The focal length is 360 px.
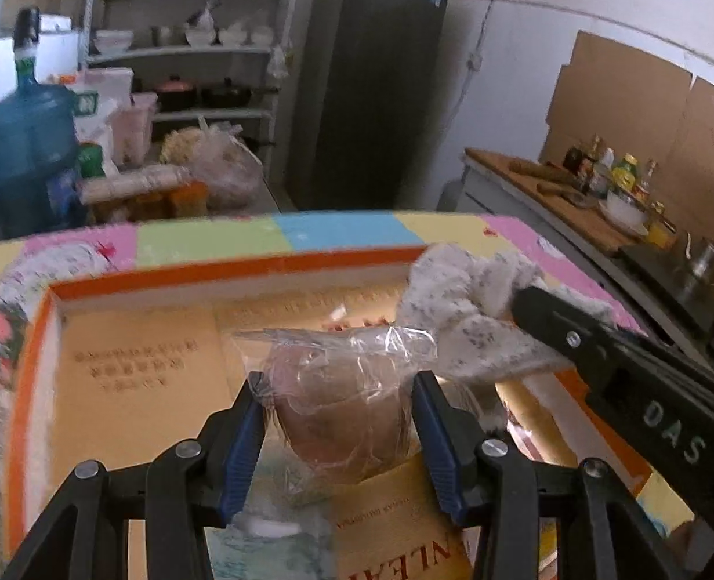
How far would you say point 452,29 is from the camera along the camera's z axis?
1572mm

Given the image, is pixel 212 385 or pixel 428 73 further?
pixel 428 73

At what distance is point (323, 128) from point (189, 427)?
1.706 metres

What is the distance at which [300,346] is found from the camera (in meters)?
0.103

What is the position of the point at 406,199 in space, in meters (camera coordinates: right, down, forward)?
(0.316, -0.576, 2.206)

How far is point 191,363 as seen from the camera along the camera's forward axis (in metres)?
0.176

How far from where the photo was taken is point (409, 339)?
12.0 cm

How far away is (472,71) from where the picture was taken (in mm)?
1553

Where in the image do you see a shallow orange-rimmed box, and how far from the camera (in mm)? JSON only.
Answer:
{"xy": [231, 277], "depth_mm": 210}

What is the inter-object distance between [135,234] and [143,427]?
18.9 cm

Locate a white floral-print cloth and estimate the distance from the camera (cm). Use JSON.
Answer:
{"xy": [468, 300], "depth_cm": 15.0}

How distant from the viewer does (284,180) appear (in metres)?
2.099

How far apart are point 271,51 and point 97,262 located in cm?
164.4

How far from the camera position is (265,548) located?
0.312 feet

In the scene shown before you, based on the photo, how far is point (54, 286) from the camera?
0.503 ft

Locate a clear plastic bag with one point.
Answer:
(341, 405)

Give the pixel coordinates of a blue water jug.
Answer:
[31,149]

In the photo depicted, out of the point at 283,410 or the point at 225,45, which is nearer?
the point at 283,410

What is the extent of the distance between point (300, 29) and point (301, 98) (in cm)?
43.2

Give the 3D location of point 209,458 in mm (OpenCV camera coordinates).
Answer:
(-34, 40, 72)

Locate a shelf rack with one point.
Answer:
(182, 53)

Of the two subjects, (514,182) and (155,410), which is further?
(514,182)

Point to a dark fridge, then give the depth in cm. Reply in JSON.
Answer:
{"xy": [370, 80], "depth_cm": 153.2}
